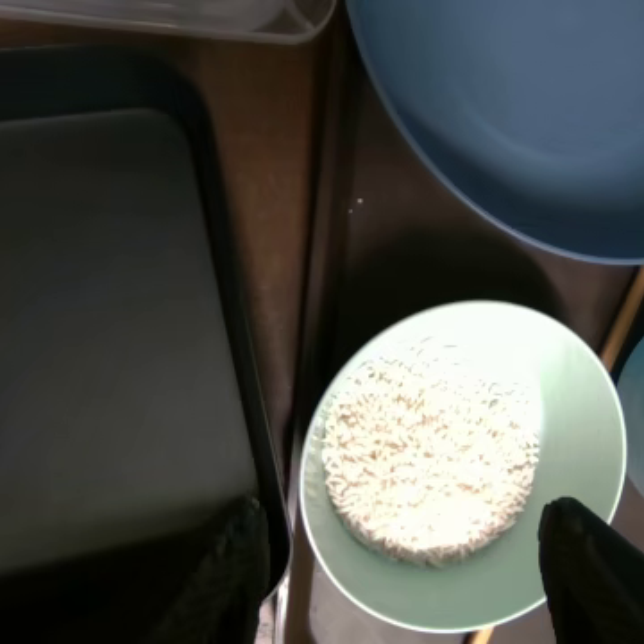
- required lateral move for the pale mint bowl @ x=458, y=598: Right
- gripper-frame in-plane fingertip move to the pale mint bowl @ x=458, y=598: Right by 2.3 centimetres; down by 11.9 centimetres
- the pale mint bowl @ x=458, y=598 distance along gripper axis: 8.2 centimetres
